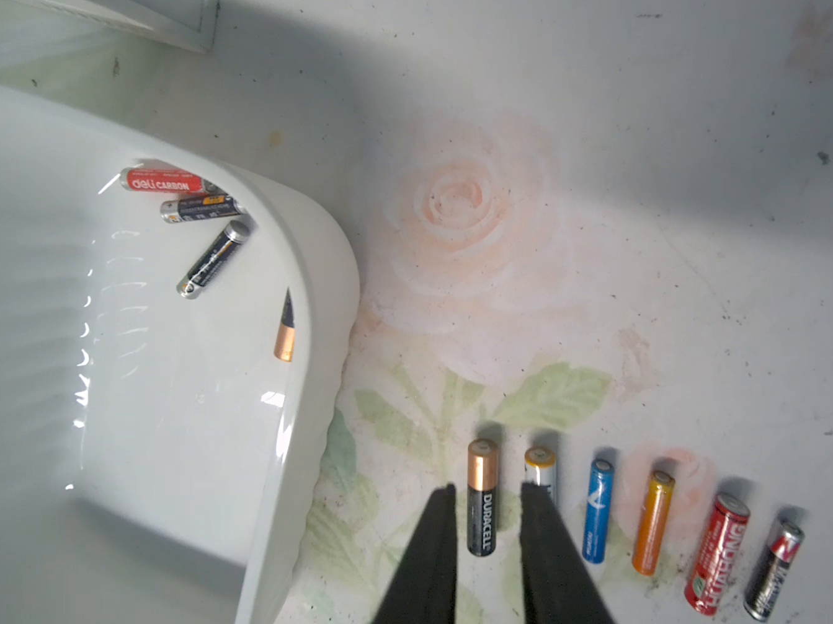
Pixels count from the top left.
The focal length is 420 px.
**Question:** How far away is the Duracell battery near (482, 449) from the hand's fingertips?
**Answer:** 3.9 inches.

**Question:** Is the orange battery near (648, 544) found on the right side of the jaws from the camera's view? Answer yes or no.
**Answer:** Yes.

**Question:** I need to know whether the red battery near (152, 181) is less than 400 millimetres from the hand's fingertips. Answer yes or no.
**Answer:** Yes.

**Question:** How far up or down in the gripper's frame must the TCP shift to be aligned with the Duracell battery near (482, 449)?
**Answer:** 2.7 inches down.

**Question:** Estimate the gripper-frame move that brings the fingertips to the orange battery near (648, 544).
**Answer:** 3.0 inches right; 3.9 inches down; 2.0 inches forward.

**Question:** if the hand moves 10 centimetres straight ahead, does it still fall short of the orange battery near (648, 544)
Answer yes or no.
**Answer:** No.

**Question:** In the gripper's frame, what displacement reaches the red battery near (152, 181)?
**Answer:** 5.9 inches left; 1.3 inches up; 4.9 inches forward.

